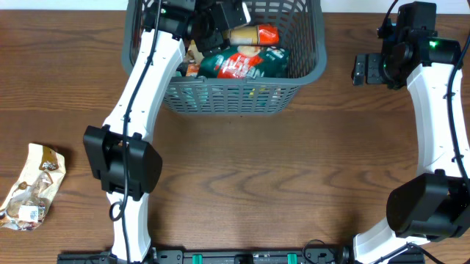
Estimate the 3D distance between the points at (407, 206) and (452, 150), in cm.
9.5
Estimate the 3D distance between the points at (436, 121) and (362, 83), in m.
0.278
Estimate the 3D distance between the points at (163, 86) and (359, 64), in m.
0.434
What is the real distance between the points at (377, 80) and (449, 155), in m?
0.292
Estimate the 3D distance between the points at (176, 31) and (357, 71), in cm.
40.8
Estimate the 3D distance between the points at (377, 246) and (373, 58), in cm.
37.5
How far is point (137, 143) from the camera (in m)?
0.470
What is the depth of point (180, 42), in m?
0.533
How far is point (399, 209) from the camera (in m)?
0.488
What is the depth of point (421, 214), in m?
0.453
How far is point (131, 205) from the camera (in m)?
0.559
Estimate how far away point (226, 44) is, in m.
0.728
